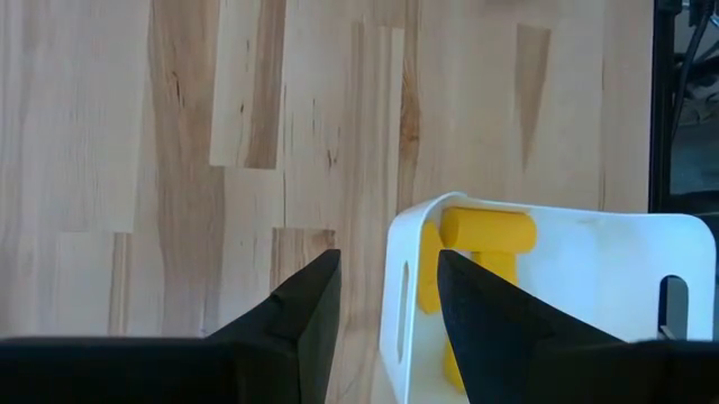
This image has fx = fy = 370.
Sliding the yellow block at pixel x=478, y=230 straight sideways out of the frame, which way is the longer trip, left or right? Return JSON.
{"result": "left"}

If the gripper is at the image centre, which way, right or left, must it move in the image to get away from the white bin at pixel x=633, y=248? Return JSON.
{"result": "left"}

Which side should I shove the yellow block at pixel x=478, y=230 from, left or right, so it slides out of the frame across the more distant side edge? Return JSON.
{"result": "right"}

